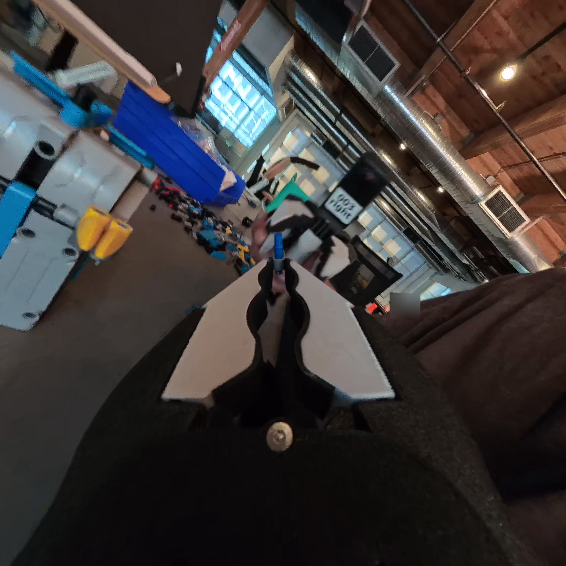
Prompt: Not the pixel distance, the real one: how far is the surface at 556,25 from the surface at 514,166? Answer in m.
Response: 1.673 m.

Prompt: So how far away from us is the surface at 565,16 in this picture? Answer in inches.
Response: 75.2 in.

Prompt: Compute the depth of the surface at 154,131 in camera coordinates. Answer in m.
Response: 0.534 m.

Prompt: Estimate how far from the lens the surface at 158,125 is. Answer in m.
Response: 0.527 m.

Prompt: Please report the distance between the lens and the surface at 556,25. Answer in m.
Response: 1.987 m.

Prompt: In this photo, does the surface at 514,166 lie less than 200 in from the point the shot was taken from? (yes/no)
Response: Yes.

